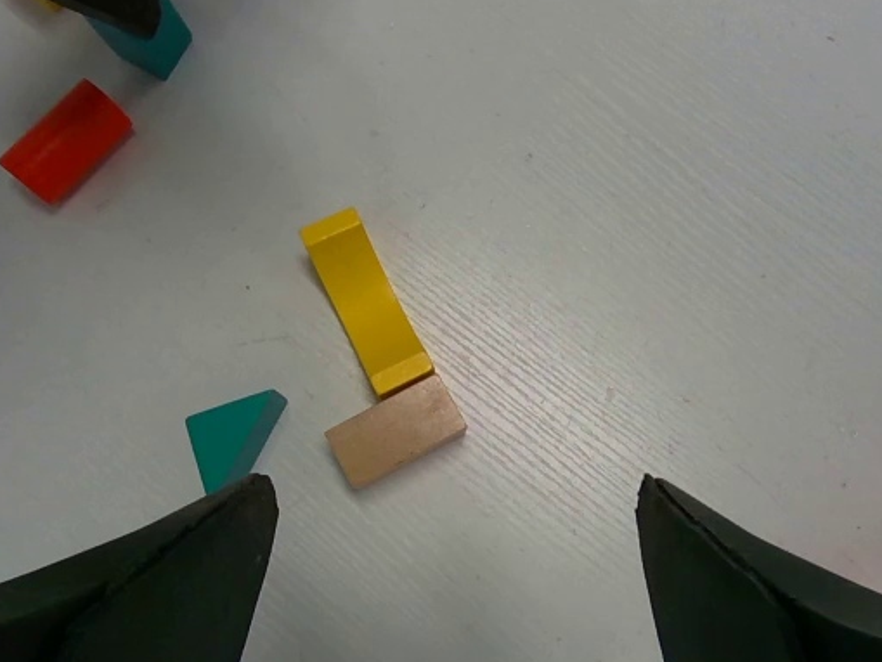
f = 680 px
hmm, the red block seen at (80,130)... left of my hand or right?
Confirmed: left.
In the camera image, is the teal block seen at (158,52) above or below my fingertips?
The teal block seen at (158,52) appears above the fingertips in the camera image.
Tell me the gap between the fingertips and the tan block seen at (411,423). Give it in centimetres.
Roughly 11.5 cm.
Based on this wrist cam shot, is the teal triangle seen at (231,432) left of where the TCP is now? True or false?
true
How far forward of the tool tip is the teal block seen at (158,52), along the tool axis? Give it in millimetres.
221 mm more.
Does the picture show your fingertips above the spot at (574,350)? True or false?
False.
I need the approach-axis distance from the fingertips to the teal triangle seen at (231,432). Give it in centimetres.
It's 7.6 cm.
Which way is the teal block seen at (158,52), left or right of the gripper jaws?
Going by the photo, left.
